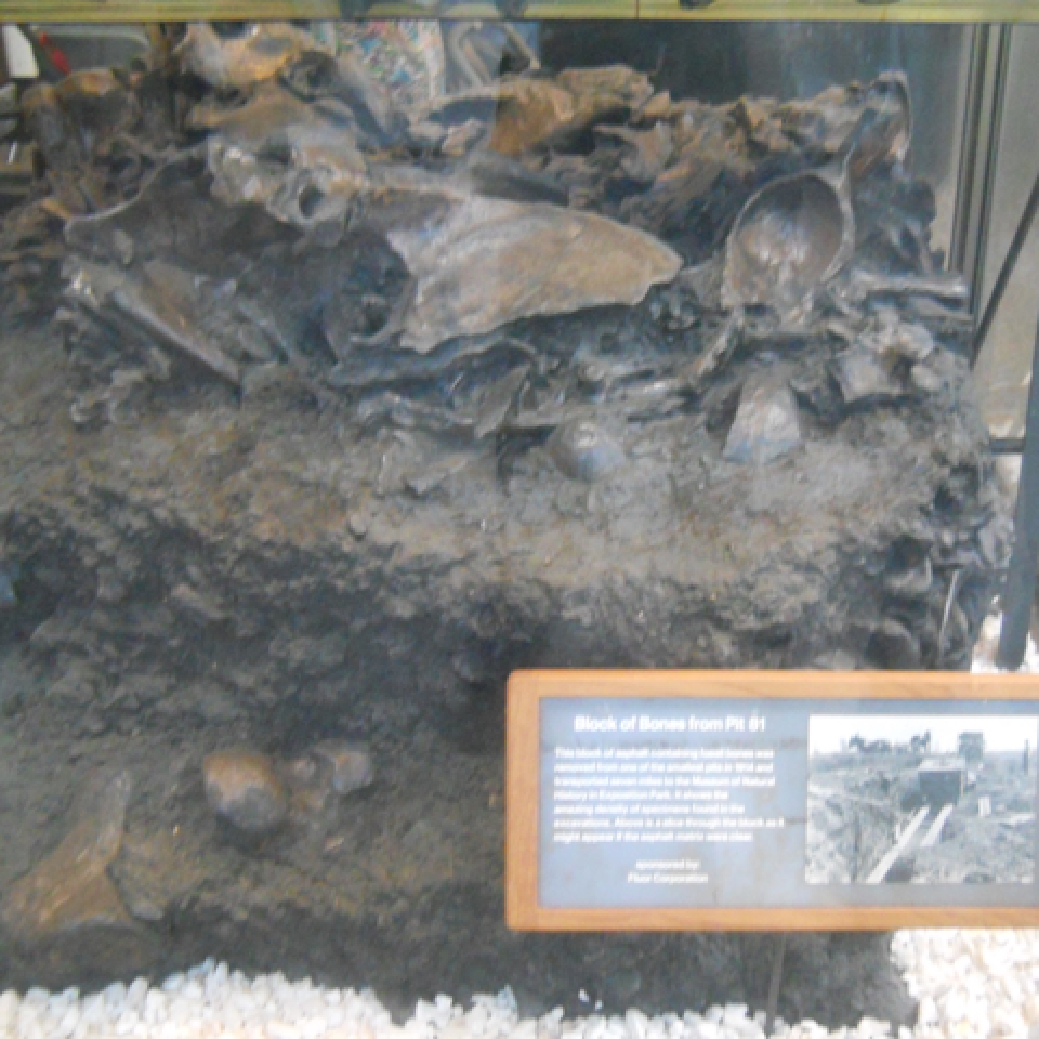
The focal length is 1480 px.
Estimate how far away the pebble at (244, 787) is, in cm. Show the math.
Endpoints: (244, 749), (244, 833)
True size: about 9.5 cm
Apparent size = 833 - 749 = 84 px
Distance from the camera = focal length * true size / apparent size = 1480 * 9.5 / 84 = 167.4 cm
